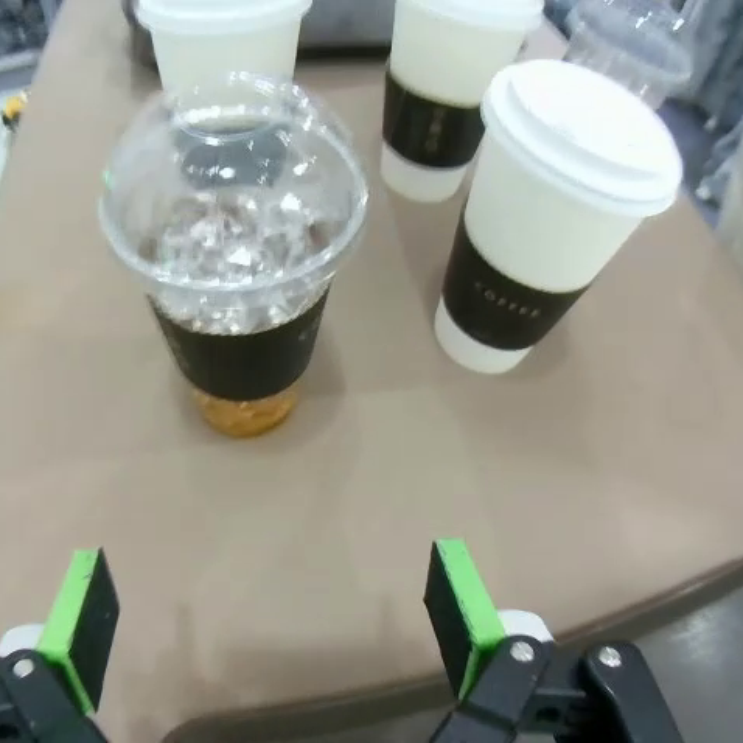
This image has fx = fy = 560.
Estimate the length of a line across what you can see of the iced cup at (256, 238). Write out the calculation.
Real size ≈ 7.8 cm
Endpoints: (150, 297), (364, 180)
Size in the image = √((364 − 150)² + (297 − 180)²) = 244 px
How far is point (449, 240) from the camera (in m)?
0.371
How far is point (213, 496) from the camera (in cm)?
27.8
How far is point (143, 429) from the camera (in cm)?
29.1
